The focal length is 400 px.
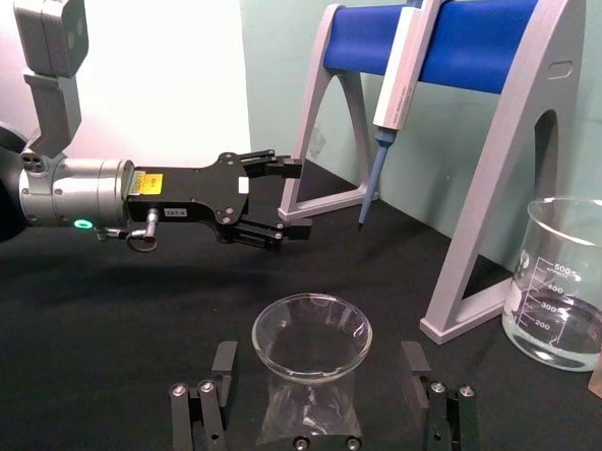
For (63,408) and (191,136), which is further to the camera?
(191,136)

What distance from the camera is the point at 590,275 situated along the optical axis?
27.7 cm

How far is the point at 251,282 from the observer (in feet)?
1.41

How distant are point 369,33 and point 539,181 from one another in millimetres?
224

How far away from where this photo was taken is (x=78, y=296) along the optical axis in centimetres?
41.0

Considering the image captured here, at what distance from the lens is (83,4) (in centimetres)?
24.0

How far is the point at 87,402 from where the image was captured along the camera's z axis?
293 millimetres

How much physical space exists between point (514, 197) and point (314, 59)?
0.28 metres

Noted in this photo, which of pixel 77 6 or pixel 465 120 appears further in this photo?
pixel 465 120

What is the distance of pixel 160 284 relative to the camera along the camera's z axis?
0.43 metres

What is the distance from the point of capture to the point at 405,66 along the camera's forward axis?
34.9 cm

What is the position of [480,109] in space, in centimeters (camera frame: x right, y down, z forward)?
(19.8, -12.9, 44.1)

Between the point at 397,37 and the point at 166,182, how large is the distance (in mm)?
233

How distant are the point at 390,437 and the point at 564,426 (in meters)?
0.12

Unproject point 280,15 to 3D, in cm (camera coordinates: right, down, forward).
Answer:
(-4.0, -40.8, 77.4)

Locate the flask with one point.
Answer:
(311, 337)

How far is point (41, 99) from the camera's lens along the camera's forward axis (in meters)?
0.25
